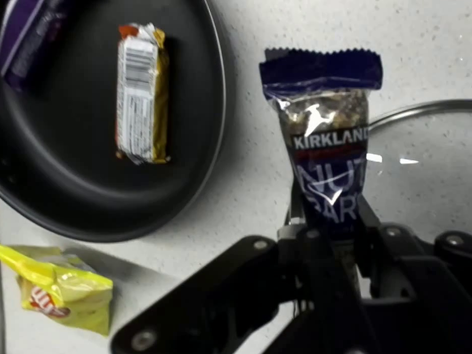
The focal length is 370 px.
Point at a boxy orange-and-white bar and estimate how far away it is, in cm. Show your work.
Position in the image: (138, 100)
Edges: (141, 25), (143, 163)
Size in the image = √((143 - 141)² + (163 - 25)²) = 138 px
Real size ≈ 11.6 cm
Distance from the camera = focal length × real size / size in the image = 370 × 11.6 / 138 = 31.1 cm
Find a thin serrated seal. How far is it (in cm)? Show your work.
Position in the image: (320, 70)
Edges: (260, 75), (382, 67)
Size in the image = √((382 - 260)² + (75 - 67)²) = 122 px
Real size ≈ 4.3 cm
Distance from the camera = focal length × real size / size in the image = 370 × 4.3 / 122 = 13.0 cm
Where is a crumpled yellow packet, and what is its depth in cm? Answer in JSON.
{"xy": [69, 293], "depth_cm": 35.6}
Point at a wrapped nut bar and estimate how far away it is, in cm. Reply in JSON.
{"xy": [325, 136], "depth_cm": 13.3}
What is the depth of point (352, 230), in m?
0.146
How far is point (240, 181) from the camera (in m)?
0.351
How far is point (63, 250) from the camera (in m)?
0.435
